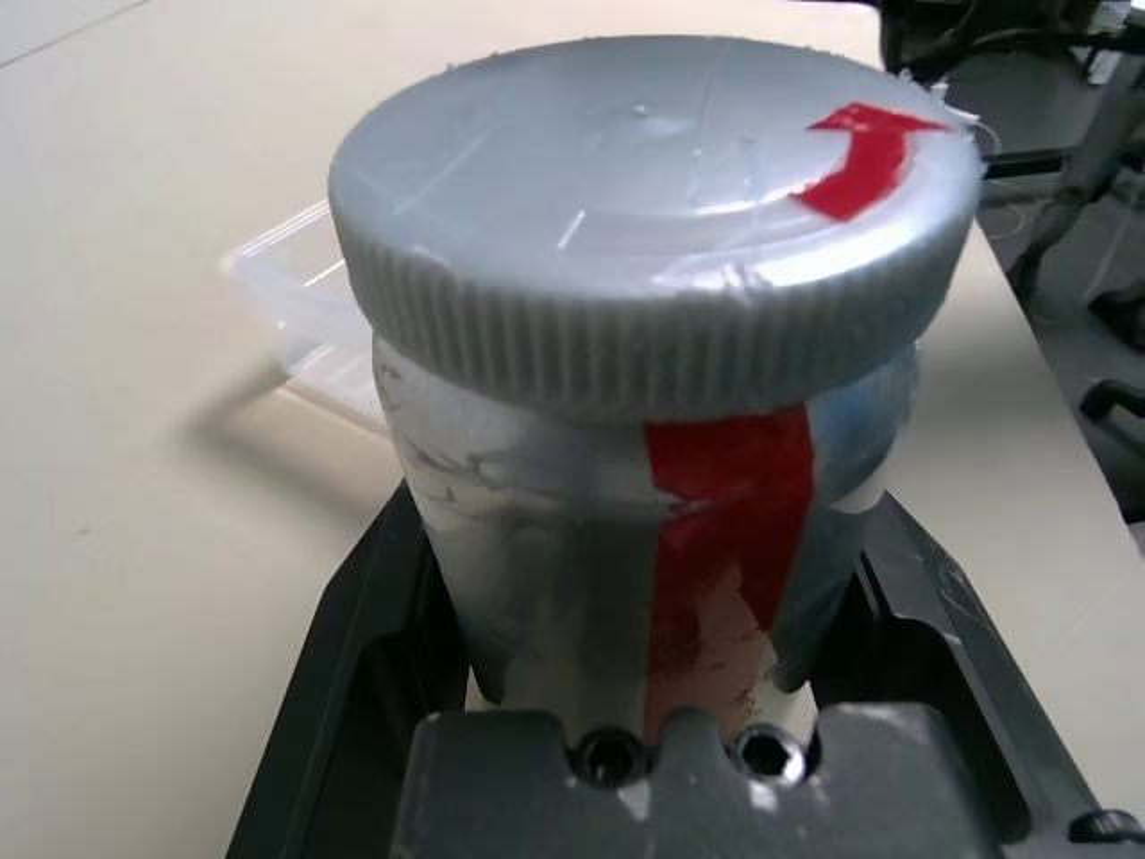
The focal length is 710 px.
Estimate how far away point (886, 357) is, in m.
0.06
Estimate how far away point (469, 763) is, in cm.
6.2
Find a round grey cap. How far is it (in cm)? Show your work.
Location: (641, 228)
Opposite edges: (337, 228), (966, 228)
Span in pixels = 966 − 337 = 629 px
True span ≈ 5.0 cm
Depth = focal length × true span / span in pixels = 710 × 5.0 / 629 = 5.6 cm
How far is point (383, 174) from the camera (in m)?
0.06
